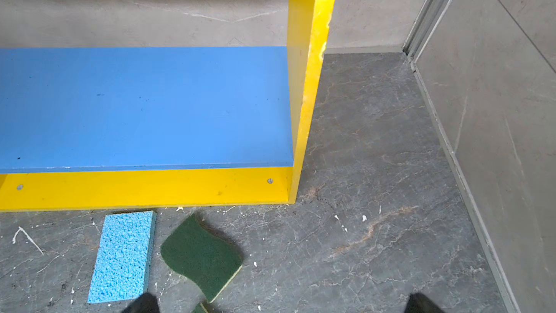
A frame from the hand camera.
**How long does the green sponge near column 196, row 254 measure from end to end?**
around 11.2 centimeters

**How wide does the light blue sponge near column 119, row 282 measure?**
Maybe 8.2 centimeters.

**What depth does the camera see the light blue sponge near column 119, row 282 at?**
The camera is 37.5 centimeters from the light blue sponge near column 119, row 282.

